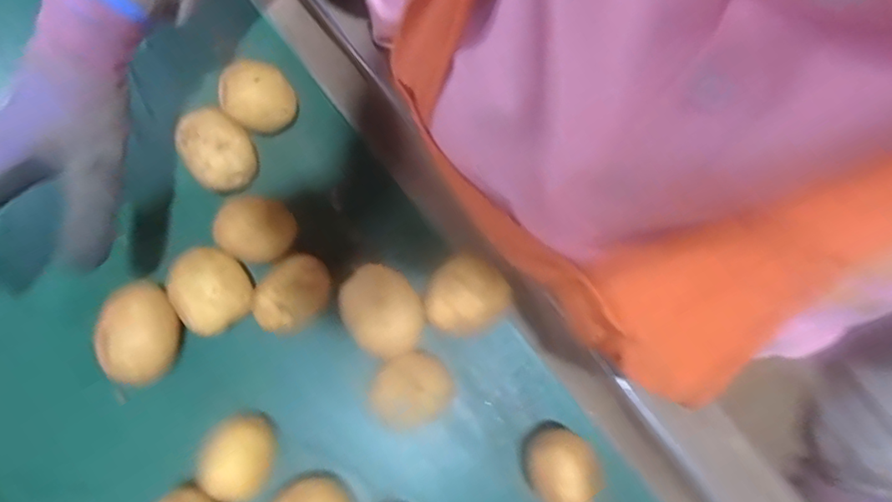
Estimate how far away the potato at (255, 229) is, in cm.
39.6
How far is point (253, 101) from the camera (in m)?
0.396
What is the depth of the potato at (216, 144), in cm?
41.1
